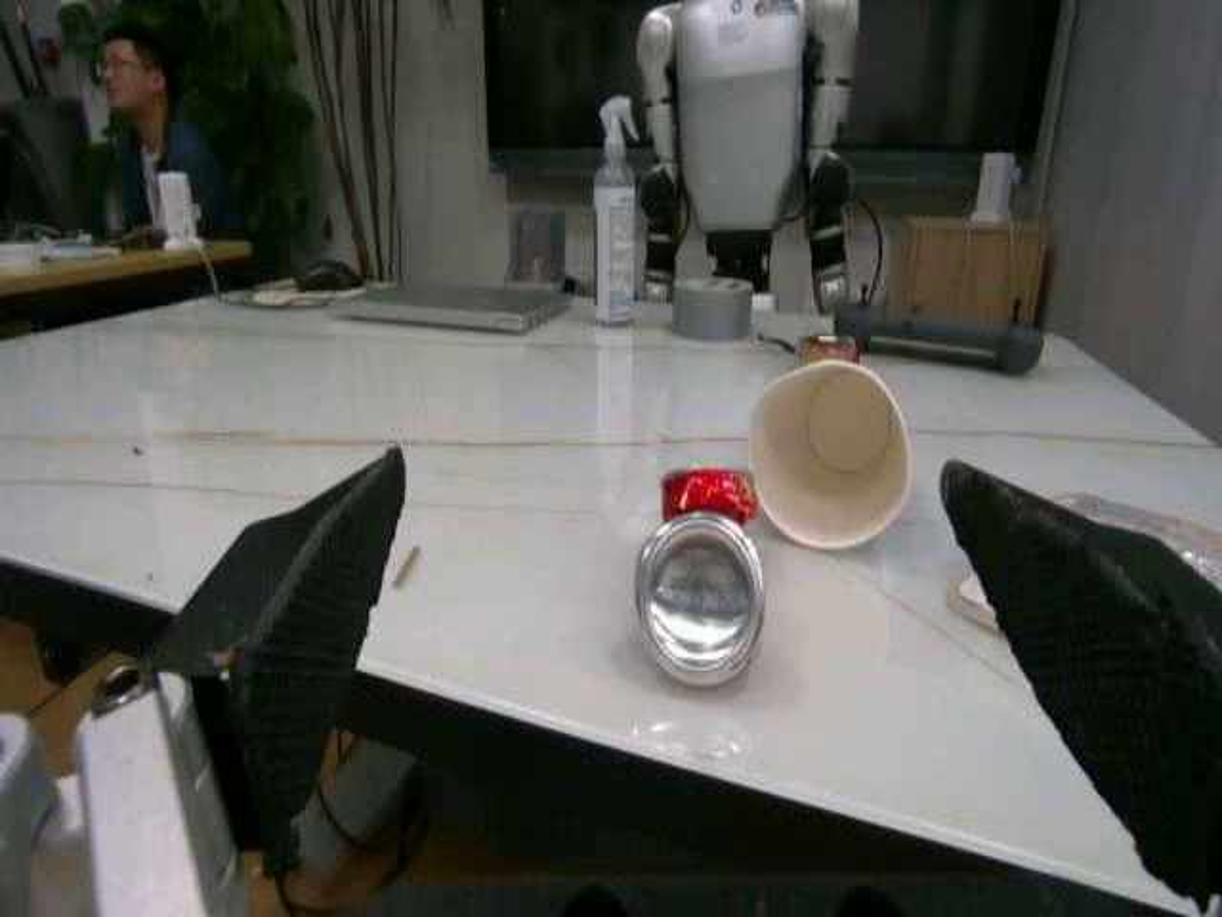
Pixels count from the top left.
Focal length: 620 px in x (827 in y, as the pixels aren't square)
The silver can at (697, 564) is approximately 5.4 cm in width.
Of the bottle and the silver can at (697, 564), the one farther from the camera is the bottle.
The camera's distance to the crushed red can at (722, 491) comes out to 33.5 cm.
